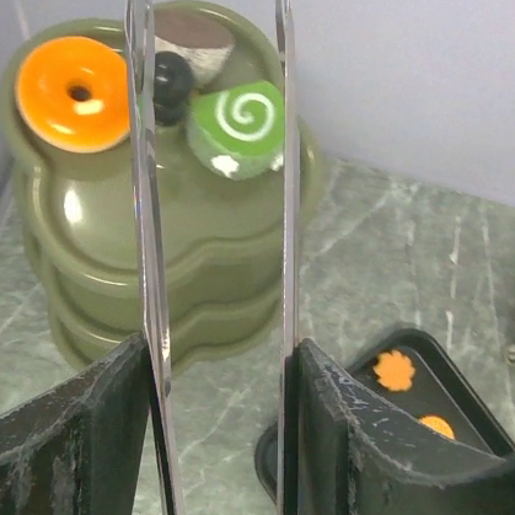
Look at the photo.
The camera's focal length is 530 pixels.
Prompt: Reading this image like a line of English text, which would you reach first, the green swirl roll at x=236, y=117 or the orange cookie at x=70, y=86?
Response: the orange cookie

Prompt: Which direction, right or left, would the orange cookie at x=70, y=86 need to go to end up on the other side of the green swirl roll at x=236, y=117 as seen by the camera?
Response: right

